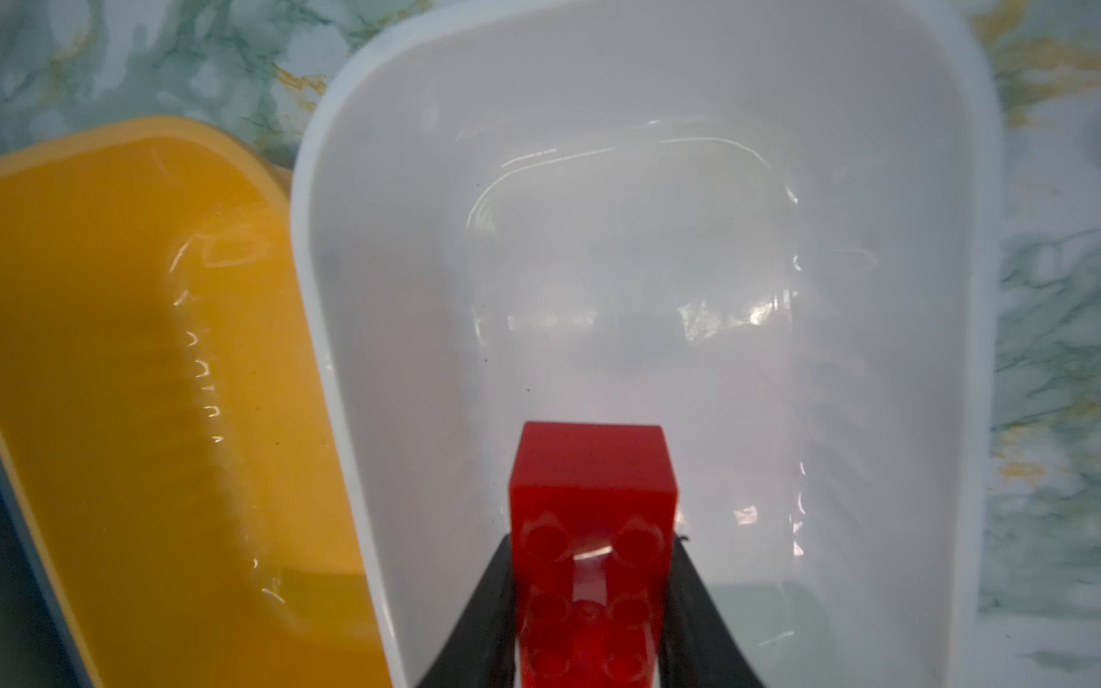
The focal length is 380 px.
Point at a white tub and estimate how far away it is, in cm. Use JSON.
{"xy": [632, 211], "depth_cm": 15.0}
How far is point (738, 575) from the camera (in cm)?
16.9
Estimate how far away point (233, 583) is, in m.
0.213
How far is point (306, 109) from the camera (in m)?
0.169
